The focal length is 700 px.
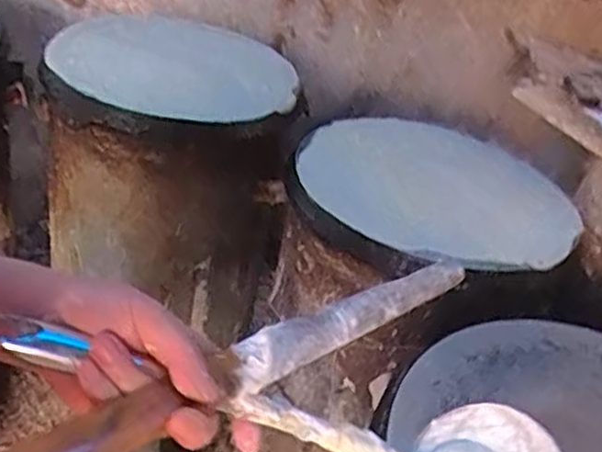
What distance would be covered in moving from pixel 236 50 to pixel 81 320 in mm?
918

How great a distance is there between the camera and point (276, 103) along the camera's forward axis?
1020mm

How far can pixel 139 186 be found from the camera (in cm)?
97.6

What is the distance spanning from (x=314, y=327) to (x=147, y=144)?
0.579 meters

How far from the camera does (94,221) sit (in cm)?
103.8

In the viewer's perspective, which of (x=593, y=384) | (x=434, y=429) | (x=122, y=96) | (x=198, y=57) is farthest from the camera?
(x=198, y=57)

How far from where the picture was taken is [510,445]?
0.457m

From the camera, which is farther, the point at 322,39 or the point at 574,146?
the point at 322,39

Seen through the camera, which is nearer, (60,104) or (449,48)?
(60,104)

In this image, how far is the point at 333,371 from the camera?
0.913 metres

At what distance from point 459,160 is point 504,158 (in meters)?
0.067

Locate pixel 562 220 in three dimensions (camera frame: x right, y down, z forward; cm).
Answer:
(33.2, -0.8, 89.6)

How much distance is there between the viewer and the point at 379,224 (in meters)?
0.824

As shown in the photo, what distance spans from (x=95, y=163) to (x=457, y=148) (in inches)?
20.64

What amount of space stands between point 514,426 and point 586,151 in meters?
0.641

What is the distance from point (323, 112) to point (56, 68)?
2.190 ft

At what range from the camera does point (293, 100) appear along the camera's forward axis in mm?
1035

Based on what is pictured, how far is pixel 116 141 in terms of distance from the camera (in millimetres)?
942

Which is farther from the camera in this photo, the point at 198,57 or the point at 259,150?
the point at 198,57

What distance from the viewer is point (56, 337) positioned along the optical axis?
1.145ft

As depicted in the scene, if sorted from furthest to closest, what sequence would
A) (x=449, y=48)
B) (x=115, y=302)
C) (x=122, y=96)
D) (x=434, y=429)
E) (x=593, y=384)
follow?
1. (x=449, y=48)
2. (x=122, y=96)
3. (x=593, y=384)
4. (x=434, y=429)
5. (x=115, y=302)

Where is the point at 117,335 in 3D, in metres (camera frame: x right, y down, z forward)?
(-0.092, 0.055, 0.349)

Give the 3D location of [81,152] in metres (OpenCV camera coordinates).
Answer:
(-0.312, -0.104, 0.994)
